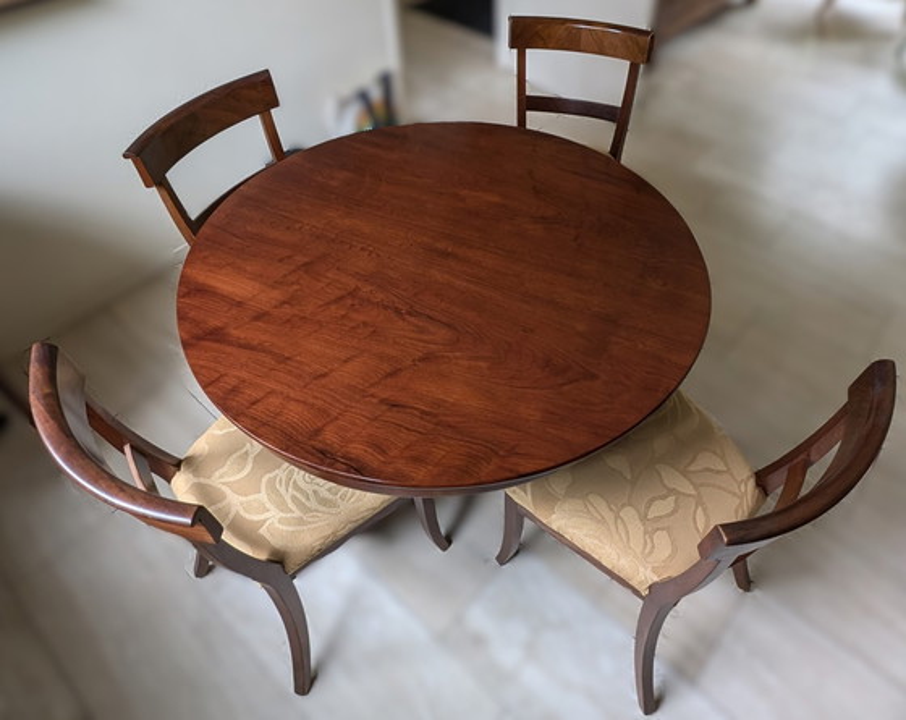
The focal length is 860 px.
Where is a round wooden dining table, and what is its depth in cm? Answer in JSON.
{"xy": [440, 308], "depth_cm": 178.3}
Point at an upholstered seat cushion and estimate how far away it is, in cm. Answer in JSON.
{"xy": [649, 495], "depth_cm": 183.2}
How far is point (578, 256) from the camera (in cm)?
187.6
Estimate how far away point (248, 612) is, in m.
2.246
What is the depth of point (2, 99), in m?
2.496
